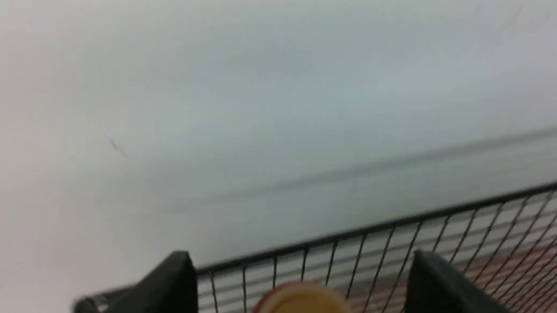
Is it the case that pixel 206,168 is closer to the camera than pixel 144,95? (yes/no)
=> No.
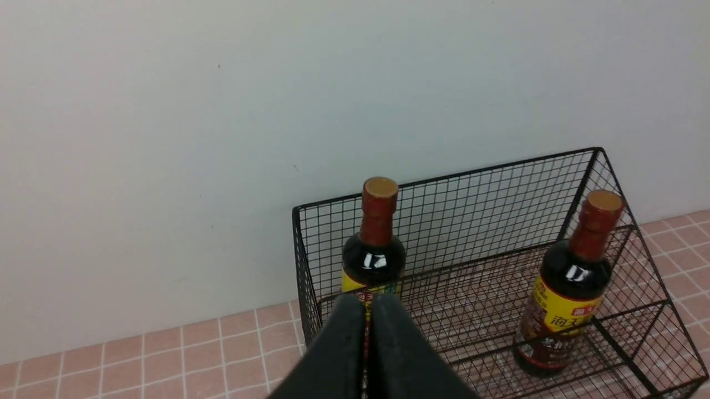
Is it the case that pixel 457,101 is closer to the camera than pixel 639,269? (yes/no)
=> Yes.
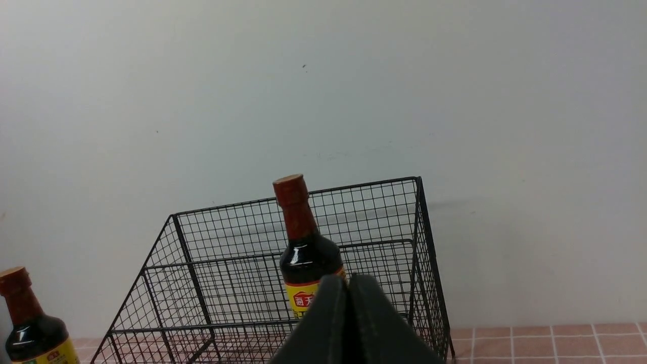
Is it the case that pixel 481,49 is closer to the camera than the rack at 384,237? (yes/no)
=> Yes.
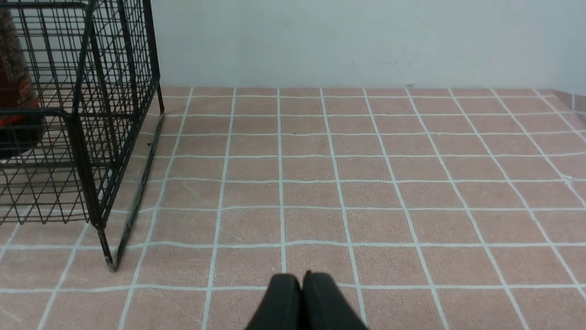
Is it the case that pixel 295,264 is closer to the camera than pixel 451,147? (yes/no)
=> Yes.
